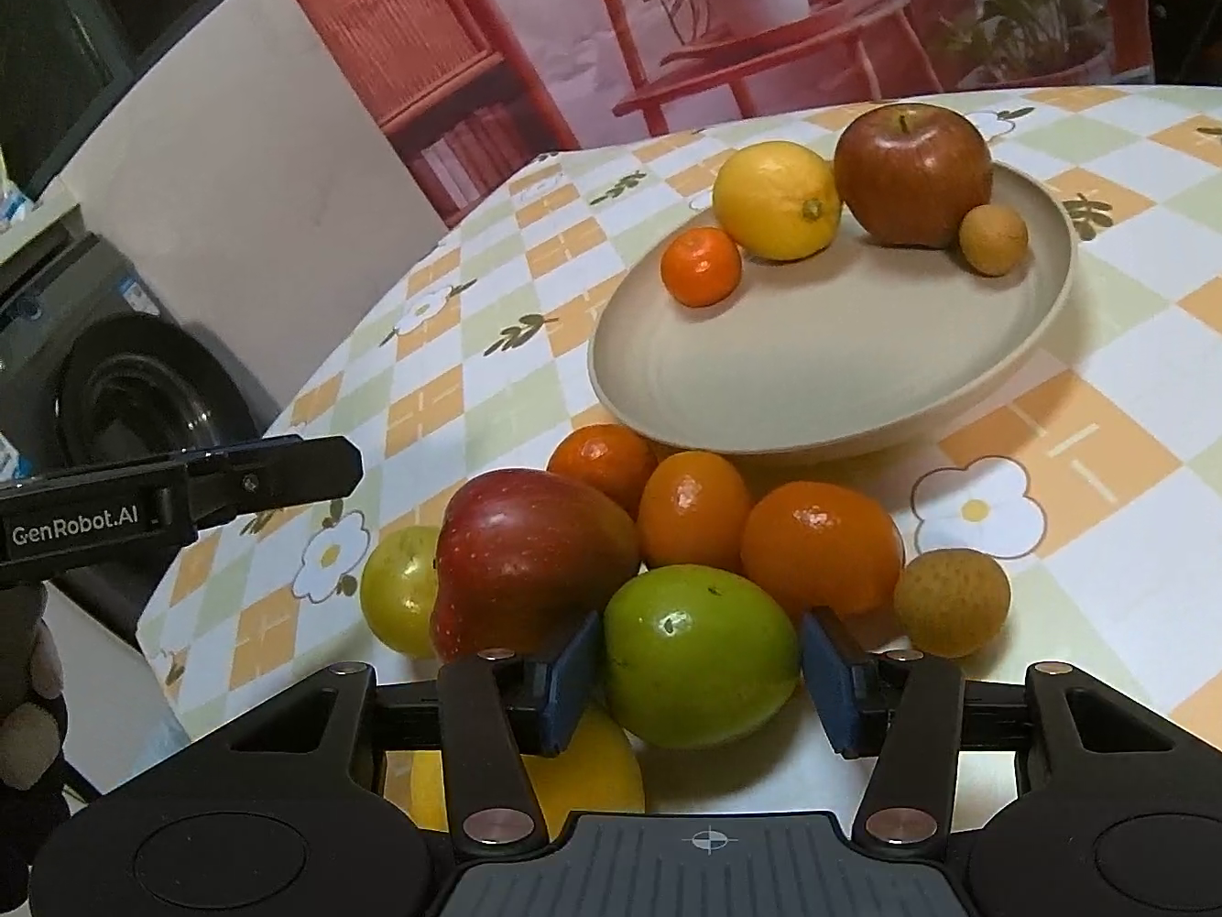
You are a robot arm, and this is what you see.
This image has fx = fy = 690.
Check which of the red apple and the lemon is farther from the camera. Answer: The lemon
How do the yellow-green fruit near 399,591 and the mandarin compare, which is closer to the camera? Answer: The yellow-green fruit
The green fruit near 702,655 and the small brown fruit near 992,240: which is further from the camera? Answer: The small brown fruit
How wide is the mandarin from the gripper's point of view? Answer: Approximately 0.037 metres
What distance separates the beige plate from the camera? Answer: Approximately 0.246 metres
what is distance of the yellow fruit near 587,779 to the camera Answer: Approximately 0.123 metres
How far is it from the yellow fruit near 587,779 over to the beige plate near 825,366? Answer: Approximately 0.171 metres
